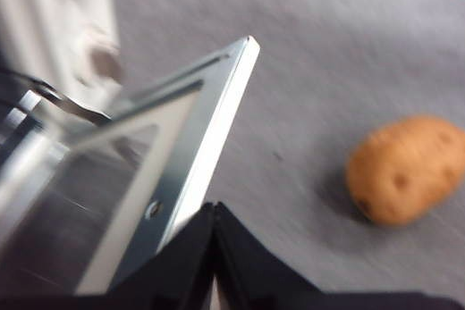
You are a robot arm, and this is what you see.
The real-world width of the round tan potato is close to 8.5 centimeters.
